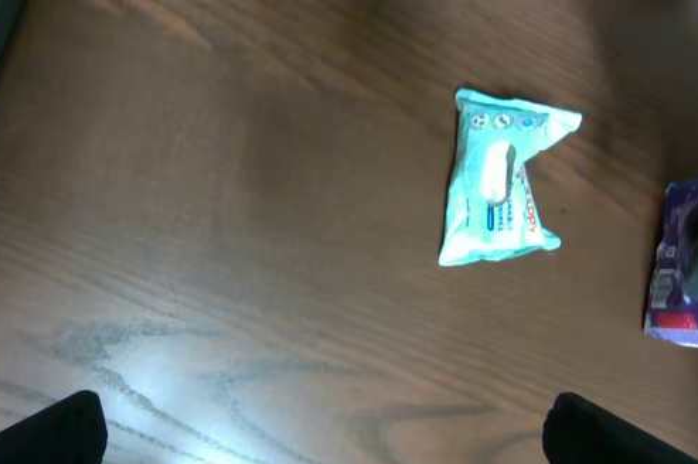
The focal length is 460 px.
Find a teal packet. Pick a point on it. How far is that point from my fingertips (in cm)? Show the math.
Where the fingertips would meet: at (319, 418), depth ≈ 9.5 cm
Teal packet: at (511, 128), depth ≈ 33.7 cm
Ahead = object depth - fingertip depth = 33.7 - 9.5 = 24.2 cm
Right of the fingertips ≈ 13.9 cm
Down from the fingertips ≈ -12.8 cm
Distance = sqrt(ahead^2 + right^2 + down^2) = sqrt(24.2^2 + 13.9^2 + (-12.8)^2) = 30.7 cm
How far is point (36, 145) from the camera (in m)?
0.292
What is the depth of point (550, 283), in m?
0.362
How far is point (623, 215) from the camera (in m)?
0.373
